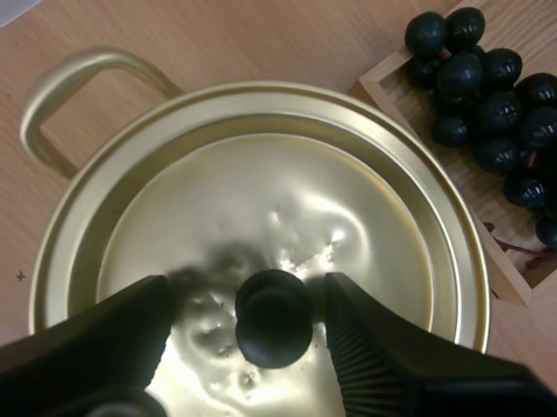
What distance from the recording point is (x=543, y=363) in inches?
8.52

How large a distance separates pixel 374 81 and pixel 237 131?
0.095 meters

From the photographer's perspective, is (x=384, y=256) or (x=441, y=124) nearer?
(x=384, y=256)

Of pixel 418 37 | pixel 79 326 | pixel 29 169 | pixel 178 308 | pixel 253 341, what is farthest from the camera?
pixel 29 169

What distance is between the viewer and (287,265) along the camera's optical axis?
13.0cm

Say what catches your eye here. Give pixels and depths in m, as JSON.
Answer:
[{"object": "lid", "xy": [287, 191], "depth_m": 0.130}]

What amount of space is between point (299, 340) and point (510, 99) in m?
0.153

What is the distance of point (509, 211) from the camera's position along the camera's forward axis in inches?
8.11

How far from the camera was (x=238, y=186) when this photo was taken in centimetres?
13.0

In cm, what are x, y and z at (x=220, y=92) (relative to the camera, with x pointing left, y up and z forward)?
(2.4, 4.3, 12.5)

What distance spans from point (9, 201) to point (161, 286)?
0.134 m

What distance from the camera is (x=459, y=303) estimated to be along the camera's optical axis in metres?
0.136

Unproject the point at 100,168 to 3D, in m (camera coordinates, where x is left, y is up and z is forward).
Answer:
(0.066, 0.014, 0.120)

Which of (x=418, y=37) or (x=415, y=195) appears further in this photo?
(x=418, y=37)

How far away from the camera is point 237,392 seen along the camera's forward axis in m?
0.127

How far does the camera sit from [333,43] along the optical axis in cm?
20.7

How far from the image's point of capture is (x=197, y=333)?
0.128 m

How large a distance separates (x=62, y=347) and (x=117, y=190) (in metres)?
0.064
